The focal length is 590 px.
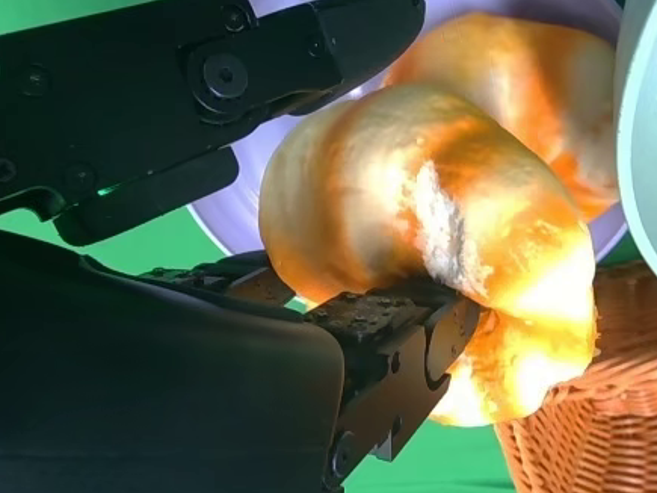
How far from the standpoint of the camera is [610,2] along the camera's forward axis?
186 mm

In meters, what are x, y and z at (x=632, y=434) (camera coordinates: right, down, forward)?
(0.186, 0.115, 0.359)

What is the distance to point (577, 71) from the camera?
18.4 centimetres

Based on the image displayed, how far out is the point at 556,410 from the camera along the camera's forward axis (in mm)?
320

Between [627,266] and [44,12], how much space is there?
0.286 metres

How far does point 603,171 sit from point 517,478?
0.604 ft

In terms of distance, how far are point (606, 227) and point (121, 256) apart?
25.3cm

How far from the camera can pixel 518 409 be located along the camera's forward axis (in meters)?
0.143

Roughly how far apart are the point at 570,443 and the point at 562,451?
0.014 m

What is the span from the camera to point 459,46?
0.605 ft

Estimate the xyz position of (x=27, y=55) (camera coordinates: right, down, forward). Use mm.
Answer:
(-35, -23, 69)

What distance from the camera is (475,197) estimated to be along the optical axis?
0.409 ft

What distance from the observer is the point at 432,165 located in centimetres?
12.8

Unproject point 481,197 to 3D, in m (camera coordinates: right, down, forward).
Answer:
(0.033, -0.011, 0.125)

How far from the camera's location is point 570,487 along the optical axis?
34.0 cm

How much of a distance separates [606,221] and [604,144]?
6.4 cm

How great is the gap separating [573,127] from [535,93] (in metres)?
0.018

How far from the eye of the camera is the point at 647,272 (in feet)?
0.887
